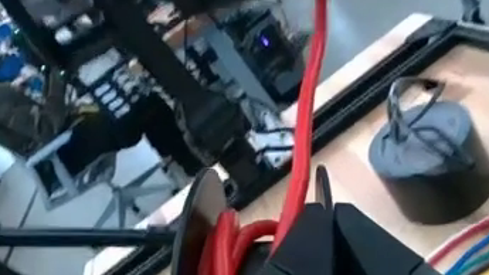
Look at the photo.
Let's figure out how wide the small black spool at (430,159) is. 9.9 centimetres
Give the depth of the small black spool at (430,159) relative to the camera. 41.3 centimetres
